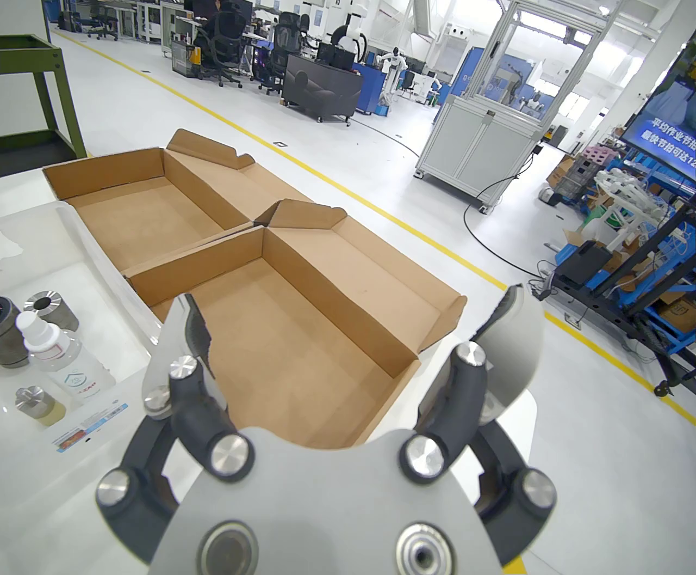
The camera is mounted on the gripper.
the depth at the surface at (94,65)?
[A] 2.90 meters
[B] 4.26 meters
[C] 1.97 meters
A
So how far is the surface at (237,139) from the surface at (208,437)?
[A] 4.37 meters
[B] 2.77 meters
B
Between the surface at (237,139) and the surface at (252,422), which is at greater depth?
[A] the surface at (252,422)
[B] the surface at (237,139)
B
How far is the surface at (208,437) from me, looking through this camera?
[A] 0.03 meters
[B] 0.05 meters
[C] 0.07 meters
C
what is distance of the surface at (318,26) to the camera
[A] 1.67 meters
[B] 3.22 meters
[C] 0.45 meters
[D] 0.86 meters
B
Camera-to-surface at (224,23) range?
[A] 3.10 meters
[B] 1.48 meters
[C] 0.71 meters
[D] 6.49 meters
A
